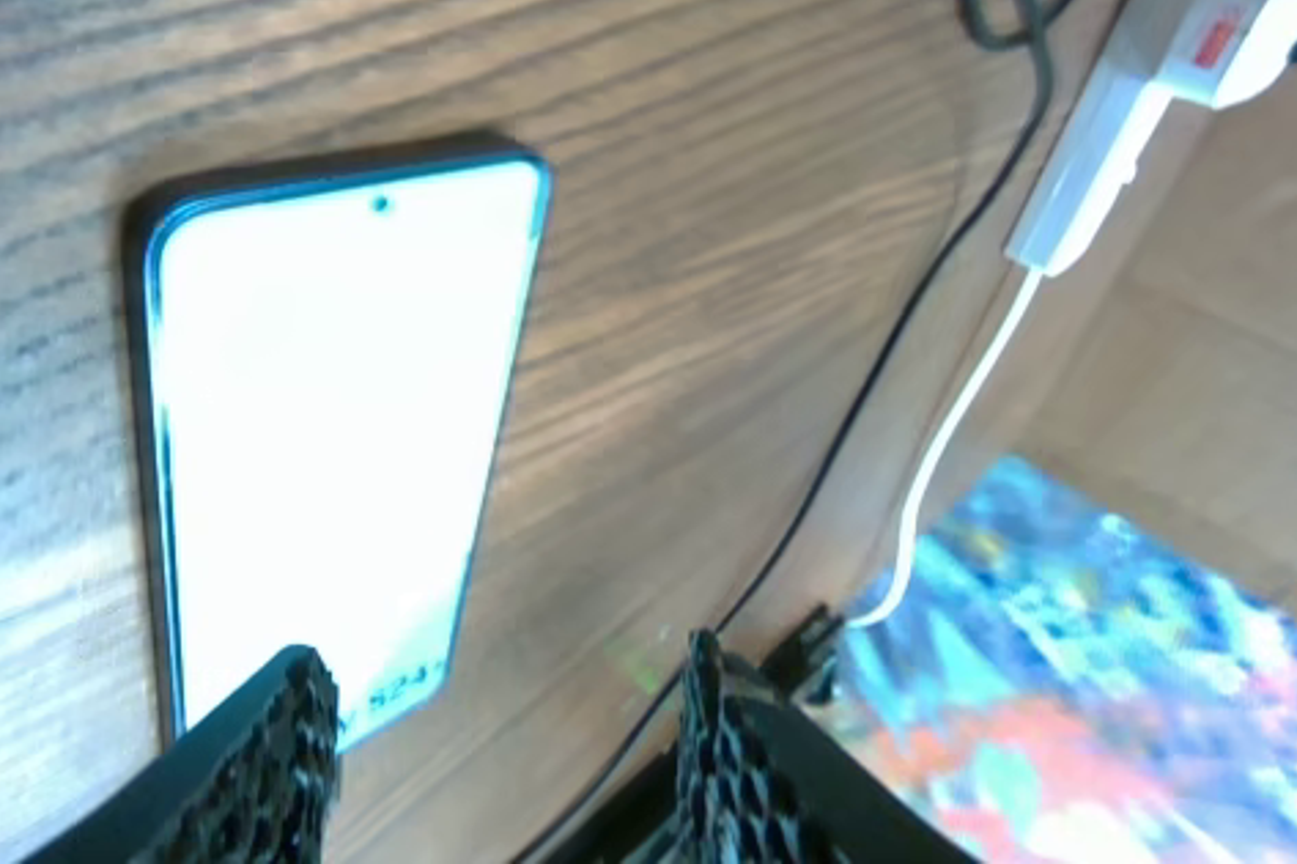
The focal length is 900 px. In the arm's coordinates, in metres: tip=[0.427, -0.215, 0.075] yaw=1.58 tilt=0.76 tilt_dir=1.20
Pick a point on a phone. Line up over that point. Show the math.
Phone: pixel (330, 272)
Going straight down, the gripper lands at: (205, 364)
Error right in the image ≈ 0.023 m
Error up in the image ≈ 0.007 m
Image right, in the arm's axes = (cos(yaw), sin(yaw)) = (cos(1.58), sin(1.58)) = (-0.009, 1.000)
Image up, in the arm's axes = (-sin(yaw), cos(yaw)) = (-1.000, -0.009)
Move = error right × image right + error up × image up = 0.023 × (-0.009, 1.000) + 0.007 × (-1.000, -0.009) = (-0.007, 0.023) m
New position = tip + move = (0.427, -0.215) + (-0.007, 0.023) = (0.420, -0.192) m
Length of the move = √((-0.007)² + 0.023²) = 0.024 m
Already lined up (within 0.02 m)? 0.024 ≥ 0.02, so no
